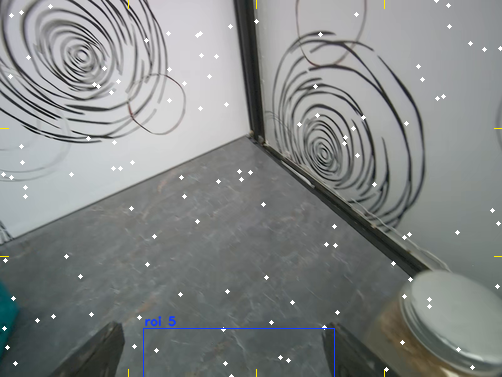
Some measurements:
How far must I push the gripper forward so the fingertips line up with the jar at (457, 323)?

0.2 inches.

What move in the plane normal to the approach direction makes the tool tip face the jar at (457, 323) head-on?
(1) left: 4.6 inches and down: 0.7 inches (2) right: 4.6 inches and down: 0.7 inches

2

